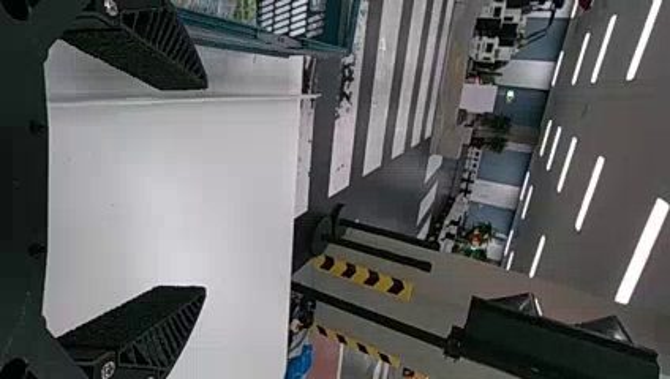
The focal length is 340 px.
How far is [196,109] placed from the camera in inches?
17.34

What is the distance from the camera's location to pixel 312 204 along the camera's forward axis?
8.286 feet

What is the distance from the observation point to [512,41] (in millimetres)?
8509

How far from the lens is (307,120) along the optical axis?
219.0 centimetres

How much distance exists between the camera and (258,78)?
0.539 meters

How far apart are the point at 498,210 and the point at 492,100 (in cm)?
763.6

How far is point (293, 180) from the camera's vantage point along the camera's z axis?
2.305ft

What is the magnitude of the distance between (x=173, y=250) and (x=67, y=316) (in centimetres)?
13.2

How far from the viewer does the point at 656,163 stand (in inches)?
141.95

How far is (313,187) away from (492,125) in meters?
13.470

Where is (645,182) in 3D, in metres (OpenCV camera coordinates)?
(3.414, -0.060, 3.736)

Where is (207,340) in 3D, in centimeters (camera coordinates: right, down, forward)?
(-21.0, 25.2, 56.2)

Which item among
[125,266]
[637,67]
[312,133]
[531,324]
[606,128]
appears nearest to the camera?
[125,266]

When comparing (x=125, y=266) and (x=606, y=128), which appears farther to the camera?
(x=606, y=128)

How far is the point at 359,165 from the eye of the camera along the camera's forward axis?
3254 mm

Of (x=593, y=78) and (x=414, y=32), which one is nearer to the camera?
(x=414, y=32)

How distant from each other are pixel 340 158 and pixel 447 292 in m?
1.316

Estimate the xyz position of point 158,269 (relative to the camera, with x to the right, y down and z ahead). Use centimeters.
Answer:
(-23.0, 10.6, 44.4)

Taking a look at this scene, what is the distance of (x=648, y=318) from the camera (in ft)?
7.841

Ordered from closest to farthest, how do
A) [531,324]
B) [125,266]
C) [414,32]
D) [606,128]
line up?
[125,266] < [531,324] < [414,32] < [606,128]

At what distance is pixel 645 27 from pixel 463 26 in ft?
8.663

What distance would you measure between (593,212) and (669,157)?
194.7 centimetres
